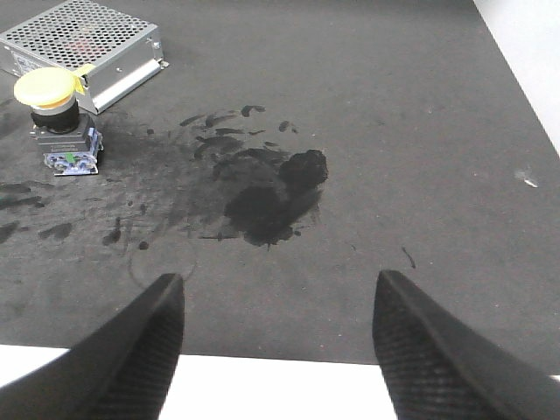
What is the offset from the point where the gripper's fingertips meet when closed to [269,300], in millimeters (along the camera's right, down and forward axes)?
(-7, 36, 157)

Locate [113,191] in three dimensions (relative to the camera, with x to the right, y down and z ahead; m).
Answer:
(-0.127, -0.005, 0.332)

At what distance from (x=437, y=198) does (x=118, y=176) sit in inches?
9.83

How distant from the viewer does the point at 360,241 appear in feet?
1.012

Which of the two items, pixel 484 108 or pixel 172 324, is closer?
pixel 172 324

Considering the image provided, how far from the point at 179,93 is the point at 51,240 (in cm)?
18.2

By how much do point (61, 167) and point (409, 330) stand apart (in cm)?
31.5

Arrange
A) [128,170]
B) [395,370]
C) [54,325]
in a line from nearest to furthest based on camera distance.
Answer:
[395,370] → [54,325] → [128,170]

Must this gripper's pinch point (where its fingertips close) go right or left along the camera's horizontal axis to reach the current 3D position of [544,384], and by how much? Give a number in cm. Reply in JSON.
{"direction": "right", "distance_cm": 4.1}

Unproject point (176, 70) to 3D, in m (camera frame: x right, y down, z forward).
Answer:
(-0.104, -0.128, 0.437)

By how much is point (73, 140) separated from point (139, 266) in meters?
0.106

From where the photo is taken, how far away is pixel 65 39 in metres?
0.397

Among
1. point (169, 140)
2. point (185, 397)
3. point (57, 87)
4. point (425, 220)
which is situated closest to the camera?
point (185, 397)

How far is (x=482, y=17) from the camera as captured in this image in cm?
53.1

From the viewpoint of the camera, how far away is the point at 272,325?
0.874 ft

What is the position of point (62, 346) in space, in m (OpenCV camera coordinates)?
(-0.126, 0.087, 0.253)

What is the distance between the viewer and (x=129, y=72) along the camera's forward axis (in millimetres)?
405

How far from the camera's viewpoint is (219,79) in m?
0.431

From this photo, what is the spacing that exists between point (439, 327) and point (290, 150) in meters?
0.290

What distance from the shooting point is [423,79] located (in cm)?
44.2

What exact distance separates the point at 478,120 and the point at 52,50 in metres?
0.388

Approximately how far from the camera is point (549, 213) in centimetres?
33.2

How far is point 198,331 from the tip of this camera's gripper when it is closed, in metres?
0.159

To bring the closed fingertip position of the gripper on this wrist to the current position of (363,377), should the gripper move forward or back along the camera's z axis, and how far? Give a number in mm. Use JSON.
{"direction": "forward", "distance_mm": 105}

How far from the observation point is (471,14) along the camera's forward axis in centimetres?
53.4

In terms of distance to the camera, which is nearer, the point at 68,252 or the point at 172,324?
the point at 172,324

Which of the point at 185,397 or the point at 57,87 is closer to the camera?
the point at 185,397
